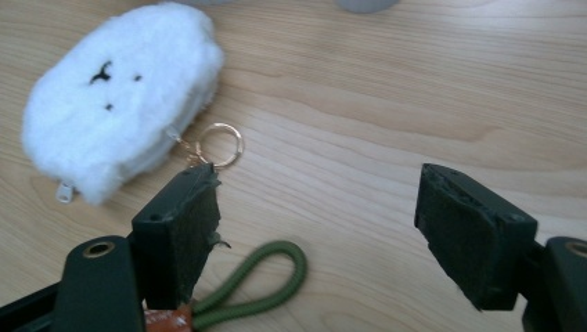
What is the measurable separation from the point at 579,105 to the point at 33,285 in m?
0.34

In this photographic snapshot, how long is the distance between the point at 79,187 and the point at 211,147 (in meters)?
0.08

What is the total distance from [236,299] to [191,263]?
0.320 ft

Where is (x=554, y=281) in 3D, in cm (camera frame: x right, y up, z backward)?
(5.0, -2.2, -5.7)

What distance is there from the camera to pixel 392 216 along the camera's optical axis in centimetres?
16.2

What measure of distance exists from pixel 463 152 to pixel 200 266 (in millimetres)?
151

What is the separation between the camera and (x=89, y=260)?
0.06 meters

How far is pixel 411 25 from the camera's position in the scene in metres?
0.20

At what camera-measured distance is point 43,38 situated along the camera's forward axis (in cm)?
27.1

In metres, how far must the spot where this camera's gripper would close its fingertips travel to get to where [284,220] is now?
0.07

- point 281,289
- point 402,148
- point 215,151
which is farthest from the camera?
point 215,151

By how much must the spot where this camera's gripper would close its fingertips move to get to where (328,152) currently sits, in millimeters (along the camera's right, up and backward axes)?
(13, 14, -69)

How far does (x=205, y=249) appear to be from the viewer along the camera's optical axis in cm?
8.6

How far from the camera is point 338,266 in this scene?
15.8 centimetres

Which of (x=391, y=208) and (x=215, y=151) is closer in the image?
(x=391, y=208)

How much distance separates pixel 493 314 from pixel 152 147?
7.70 inches

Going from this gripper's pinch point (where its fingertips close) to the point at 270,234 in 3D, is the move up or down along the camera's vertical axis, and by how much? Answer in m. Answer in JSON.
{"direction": "down", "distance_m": 0.032}

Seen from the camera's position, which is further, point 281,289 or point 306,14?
point 306,14

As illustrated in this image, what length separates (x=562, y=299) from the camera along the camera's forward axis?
53 mm

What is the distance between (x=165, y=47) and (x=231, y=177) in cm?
9.2

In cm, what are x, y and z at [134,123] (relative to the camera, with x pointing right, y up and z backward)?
(-9.3, 2.5, -17.7)

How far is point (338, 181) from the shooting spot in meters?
0.17

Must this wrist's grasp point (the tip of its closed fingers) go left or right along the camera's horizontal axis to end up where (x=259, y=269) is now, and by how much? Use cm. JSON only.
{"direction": "left", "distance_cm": 2.7}

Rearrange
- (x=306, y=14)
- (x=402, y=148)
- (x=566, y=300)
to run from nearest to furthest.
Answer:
(x=566, y=300) → (x=402, y=148) → (x=306, y=14)

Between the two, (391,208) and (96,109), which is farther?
(96,109)

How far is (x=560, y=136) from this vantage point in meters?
0.16

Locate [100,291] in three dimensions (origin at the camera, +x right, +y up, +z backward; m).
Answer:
(-0.034, -0.022, -0.053)
